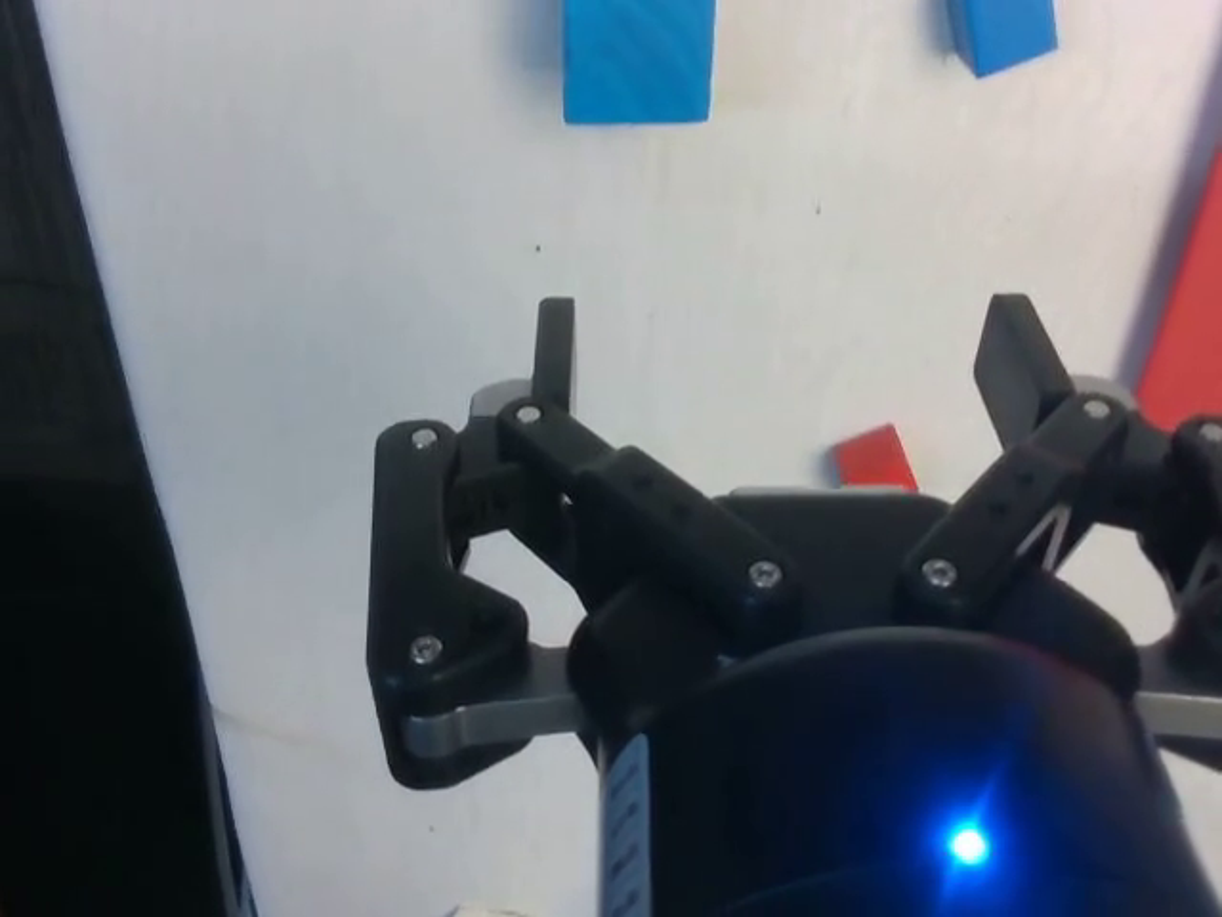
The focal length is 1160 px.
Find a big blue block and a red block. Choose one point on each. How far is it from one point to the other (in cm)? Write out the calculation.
Big blue block: pixel (640, 58), depth ≈ 38.2 cm
Red block: pixel (877, 461), depth ≈ 53.0 cm
Offset across the image ≈ 17.1 cm
Depth offset = 53.0 - 38.2 = 14.8 cm
Straight-line distance = sqrt(offset across the image^2 + depth offset^2) = sqrt(17.1^2 + 14.8^2) = 22.6 cm
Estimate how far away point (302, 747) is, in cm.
67.7
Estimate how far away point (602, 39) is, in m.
0.38
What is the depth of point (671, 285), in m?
0.49
